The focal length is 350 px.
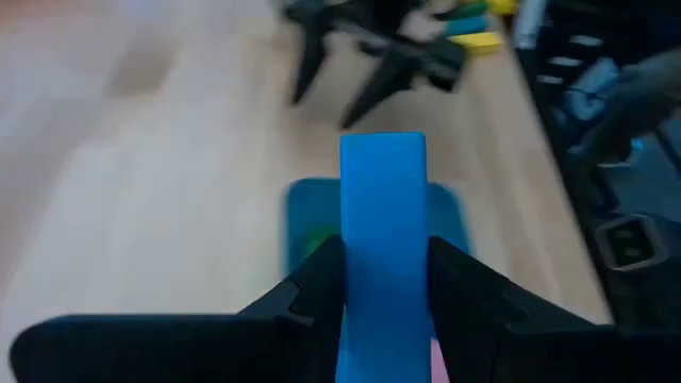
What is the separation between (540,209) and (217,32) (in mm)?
391

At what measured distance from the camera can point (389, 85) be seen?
0.888ft

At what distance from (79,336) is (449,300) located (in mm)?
68

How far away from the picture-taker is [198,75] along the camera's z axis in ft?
1.120

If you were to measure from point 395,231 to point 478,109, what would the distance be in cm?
36.2

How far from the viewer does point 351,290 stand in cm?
9.2

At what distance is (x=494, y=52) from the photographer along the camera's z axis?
1.544 feet

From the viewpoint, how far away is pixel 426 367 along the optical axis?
90 millimetres

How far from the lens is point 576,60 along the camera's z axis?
2.009 ft

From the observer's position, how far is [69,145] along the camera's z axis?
0.909 feet

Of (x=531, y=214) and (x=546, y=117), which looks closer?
(x=531, y=214)

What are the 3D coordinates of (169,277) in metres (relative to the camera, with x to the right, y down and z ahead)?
(-0.124, 0.059, 0.245)

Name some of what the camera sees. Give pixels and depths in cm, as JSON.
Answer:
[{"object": "long blue block", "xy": [383, 202], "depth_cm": 9.3}]

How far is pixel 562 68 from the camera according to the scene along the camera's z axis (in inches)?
24.79

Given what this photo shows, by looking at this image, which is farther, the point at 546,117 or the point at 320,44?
the point at 546,117

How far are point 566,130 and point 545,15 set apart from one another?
0.261 m

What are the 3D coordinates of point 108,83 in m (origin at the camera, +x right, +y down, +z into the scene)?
(-0.217, -0.103, 0.314)

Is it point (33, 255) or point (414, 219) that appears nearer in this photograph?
point (414, 219)
